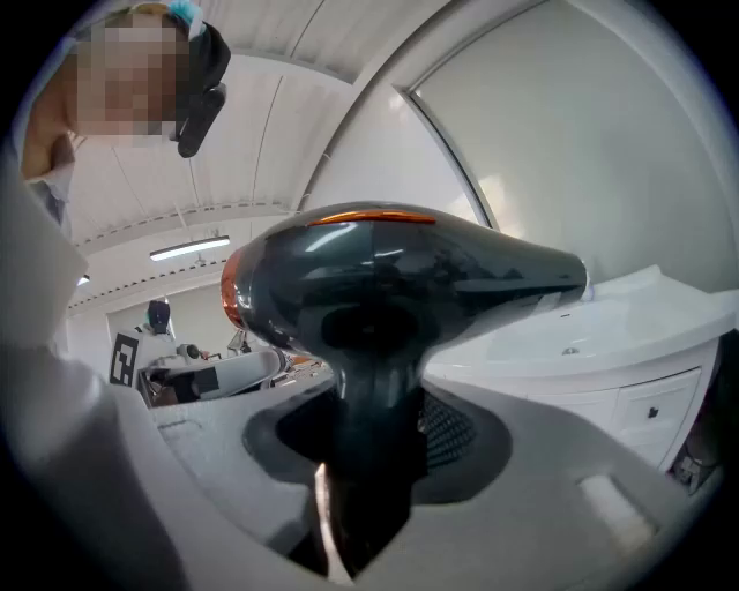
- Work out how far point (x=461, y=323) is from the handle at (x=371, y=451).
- around 3.2 inches
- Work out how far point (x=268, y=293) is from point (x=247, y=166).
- around 104.3 inches
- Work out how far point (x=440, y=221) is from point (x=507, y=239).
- around 1.6 inches
